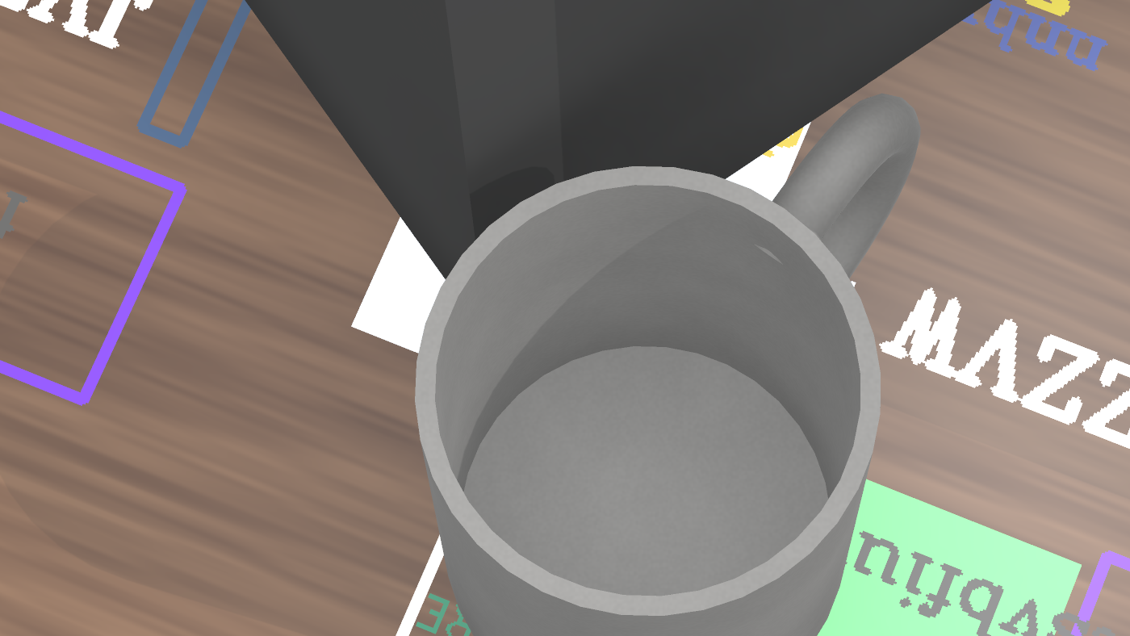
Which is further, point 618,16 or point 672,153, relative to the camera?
point 672,153

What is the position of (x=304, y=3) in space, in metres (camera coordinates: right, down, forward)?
(-0.043, -0.051, 0.643)

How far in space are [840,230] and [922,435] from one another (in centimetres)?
4.5

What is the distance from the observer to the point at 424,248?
0.689m

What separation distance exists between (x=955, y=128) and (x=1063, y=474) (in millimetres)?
65

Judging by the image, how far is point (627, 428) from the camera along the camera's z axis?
678mm

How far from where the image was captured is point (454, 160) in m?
0.601

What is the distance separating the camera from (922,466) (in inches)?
26.75

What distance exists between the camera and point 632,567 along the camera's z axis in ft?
2.202

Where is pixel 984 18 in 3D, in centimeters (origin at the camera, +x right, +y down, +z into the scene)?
(7.5, -5.3, 70.2)

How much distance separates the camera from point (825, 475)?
672mm

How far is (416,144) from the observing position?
62.6cm

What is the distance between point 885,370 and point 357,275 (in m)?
0.094

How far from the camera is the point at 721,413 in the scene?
678 mm

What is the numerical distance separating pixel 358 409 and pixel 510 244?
94mm

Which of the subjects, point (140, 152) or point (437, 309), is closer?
point (437, 309)

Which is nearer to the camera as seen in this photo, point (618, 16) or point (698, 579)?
point (618, 16)

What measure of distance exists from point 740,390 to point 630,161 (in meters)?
0.053

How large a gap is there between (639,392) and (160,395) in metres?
0.083

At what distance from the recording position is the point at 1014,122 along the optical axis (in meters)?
0.696

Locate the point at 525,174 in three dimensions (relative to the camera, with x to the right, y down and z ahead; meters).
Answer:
(-0.006, -0.022, 0.618)
